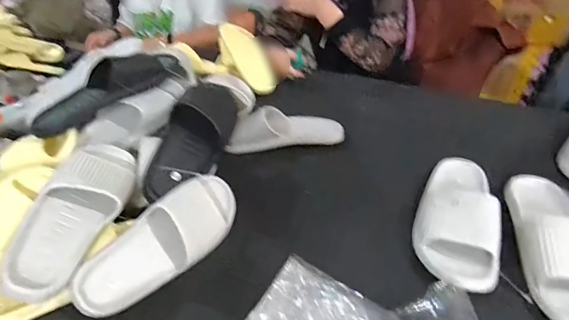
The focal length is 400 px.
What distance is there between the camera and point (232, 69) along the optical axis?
114.0 cm

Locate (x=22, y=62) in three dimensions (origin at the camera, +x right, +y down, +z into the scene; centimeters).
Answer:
(-96.3, -35.9, 148.6)

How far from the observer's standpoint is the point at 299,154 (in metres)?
0.859

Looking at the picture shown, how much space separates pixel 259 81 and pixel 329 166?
0.399 meters

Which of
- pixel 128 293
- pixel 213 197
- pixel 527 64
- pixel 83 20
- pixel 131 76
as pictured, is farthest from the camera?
pixel 83 20

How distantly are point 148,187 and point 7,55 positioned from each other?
1164 mm

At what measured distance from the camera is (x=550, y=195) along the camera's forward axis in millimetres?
655

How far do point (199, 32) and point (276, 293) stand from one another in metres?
1.261

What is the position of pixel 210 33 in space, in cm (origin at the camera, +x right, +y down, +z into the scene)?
(-28.5, -48.7, 155.0)

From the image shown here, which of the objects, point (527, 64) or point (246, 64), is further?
point (527, 64)

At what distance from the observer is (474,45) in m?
1.439

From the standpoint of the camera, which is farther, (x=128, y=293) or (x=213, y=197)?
(x=213, y=197)

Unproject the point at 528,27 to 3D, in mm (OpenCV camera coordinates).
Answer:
(1328, -722, 2193)

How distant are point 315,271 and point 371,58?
2.430 ft

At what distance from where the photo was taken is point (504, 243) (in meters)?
0.579

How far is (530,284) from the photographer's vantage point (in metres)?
0.533

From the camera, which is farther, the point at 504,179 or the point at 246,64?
the point at 246,64

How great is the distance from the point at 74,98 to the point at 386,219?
605mm

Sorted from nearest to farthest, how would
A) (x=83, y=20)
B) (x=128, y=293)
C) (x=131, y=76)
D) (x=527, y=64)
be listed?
(x=128, y=293) → (x=131, y=76) → (x=527, y=64) → (x=83, y=20)

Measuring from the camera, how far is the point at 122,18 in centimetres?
169.3

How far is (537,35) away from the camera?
7.187ft

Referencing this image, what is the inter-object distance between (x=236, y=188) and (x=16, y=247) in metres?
0.377

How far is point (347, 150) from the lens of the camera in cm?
84.6
